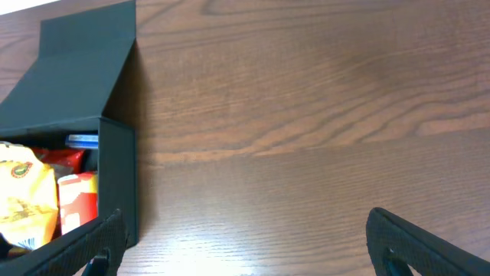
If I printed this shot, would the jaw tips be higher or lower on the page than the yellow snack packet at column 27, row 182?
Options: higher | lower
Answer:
lower
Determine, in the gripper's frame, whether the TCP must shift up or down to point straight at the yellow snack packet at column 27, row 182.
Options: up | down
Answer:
down
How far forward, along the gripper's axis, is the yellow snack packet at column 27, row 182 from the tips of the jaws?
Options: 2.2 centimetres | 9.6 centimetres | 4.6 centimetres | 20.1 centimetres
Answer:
20.1 centimetres
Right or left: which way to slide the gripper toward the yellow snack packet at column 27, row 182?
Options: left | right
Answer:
left
